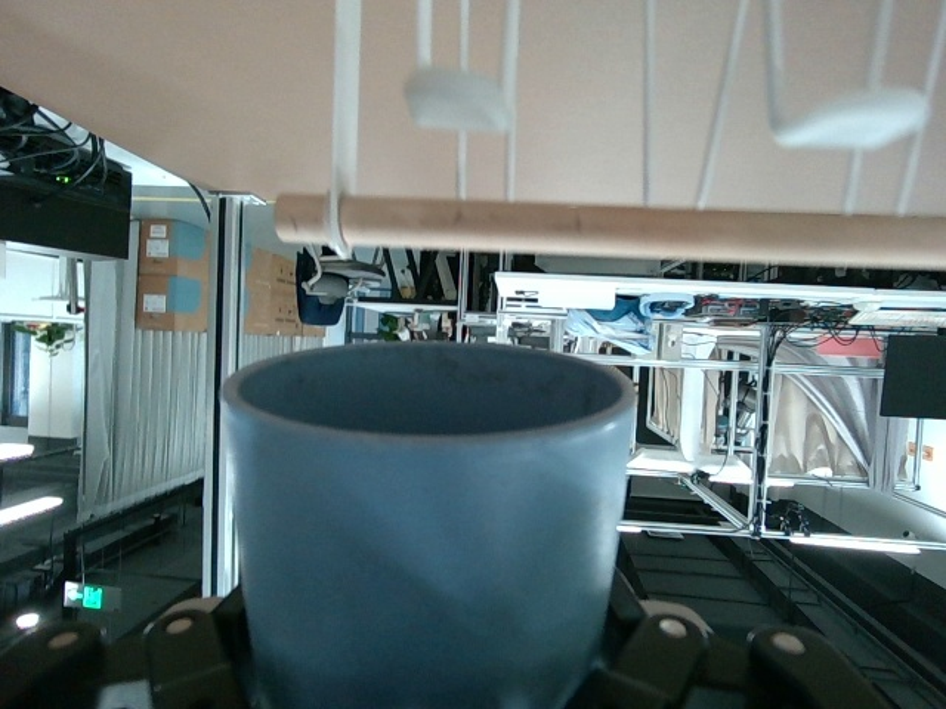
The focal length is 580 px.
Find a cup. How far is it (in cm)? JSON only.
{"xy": [432, 486], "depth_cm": 9.4}
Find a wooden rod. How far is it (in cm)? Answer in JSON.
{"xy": [523, 228], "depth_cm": 15.4}
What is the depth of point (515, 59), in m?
0.41
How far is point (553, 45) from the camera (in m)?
0.39
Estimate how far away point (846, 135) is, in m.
0.47
